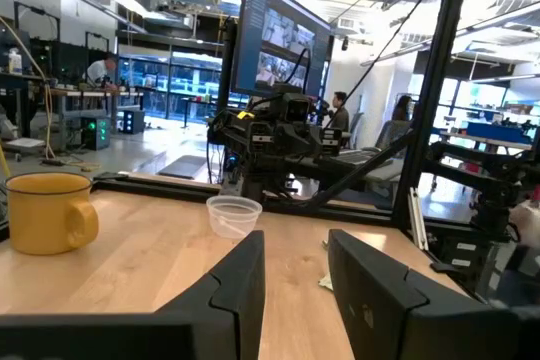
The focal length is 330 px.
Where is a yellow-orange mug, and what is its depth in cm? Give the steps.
Position in the image: (42, 209)
Edge pixels: (9, 216), (95, 210)
Apparent size = √((95 − 9)² + (216 − 210)²) = 86 px
True size ≈ 11.4 cm
Distance = focal length × true size ÷ apparent size = 330 × 11.4 ÷ 86 = 43.7 cm
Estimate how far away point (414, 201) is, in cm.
74.6
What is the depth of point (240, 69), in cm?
125.2
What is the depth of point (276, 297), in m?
0.435
